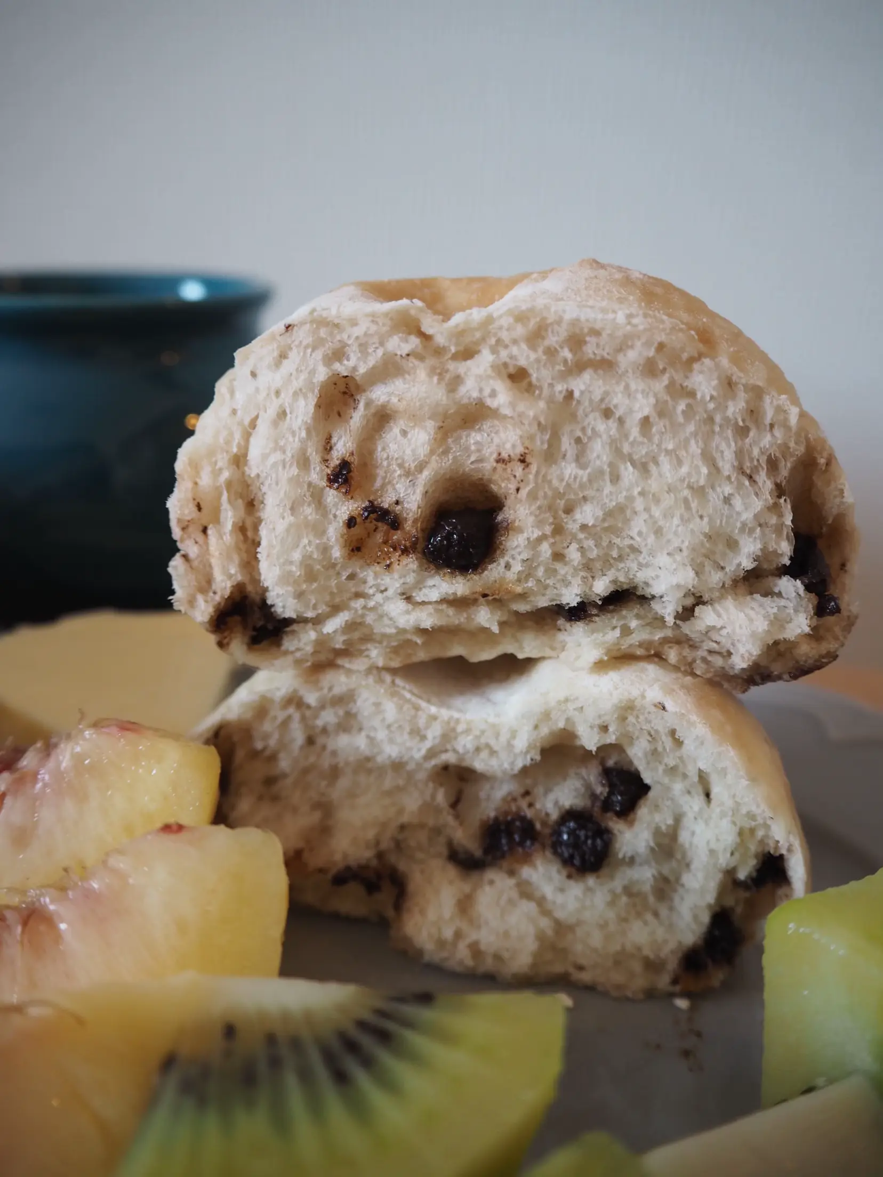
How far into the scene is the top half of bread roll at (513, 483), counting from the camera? Somewhere near 16.1 centimetres.
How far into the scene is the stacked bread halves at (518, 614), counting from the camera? Somewhere near 17.0 centimetres.
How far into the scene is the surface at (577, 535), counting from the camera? Somewhere near 16.1 centimetres.
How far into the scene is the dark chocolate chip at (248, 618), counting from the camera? Somewhere near 17.2 centimetres.
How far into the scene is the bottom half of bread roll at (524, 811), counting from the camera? Somewhere near 18.1 centimetres.
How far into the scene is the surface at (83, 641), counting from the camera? Somewhere near 22.8 centimetres.
